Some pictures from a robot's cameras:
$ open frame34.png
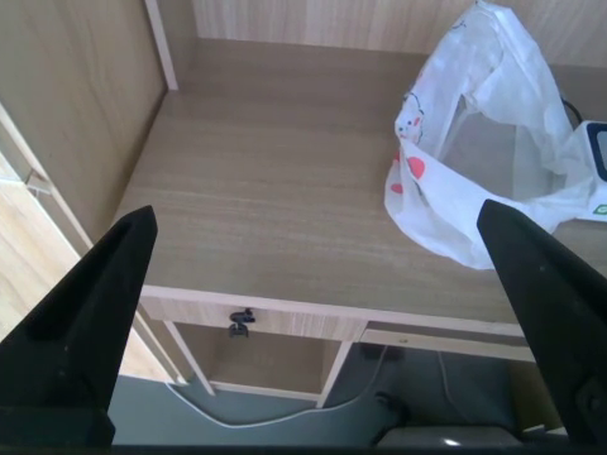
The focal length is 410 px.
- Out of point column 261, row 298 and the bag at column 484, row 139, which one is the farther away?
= bag at column 484, row 139
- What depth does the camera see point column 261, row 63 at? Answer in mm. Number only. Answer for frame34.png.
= 684
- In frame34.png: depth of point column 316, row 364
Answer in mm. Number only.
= 1007
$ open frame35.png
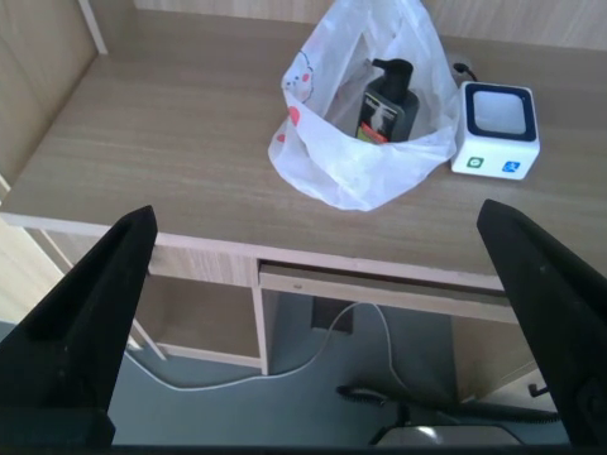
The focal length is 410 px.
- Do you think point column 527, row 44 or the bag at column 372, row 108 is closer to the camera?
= bag at column 372, row 108
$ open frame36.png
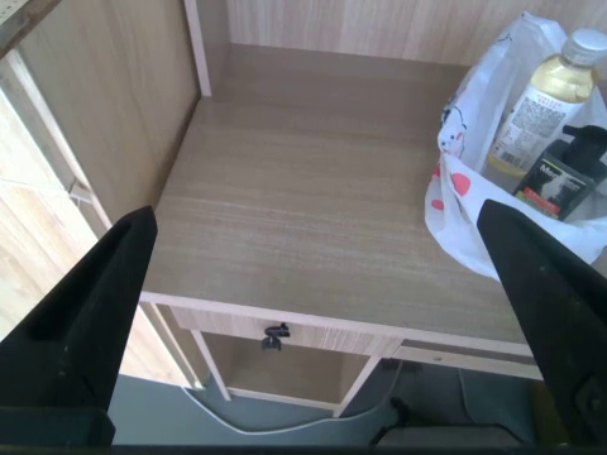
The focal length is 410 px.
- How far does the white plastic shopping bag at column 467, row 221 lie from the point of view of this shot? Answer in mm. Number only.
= 471
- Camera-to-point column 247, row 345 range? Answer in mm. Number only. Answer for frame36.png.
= 1012
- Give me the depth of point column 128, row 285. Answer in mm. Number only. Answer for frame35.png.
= 107
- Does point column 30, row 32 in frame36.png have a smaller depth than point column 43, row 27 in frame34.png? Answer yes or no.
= Yes.
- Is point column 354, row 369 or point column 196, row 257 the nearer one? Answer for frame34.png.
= point column 196, row 257
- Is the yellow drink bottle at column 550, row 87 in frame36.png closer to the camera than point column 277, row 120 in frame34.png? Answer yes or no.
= Yes.
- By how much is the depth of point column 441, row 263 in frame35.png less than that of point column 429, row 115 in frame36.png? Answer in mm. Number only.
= 150
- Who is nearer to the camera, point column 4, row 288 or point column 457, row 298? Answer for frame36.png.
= point column 457, row 298
